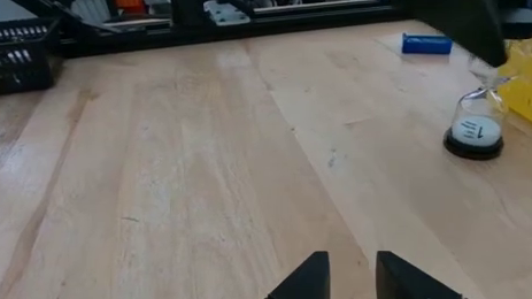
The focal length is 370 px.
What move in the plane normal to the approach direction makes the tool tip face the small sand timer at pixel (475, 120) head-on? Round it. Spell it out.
right: eleven centimetres; up: one centimetre

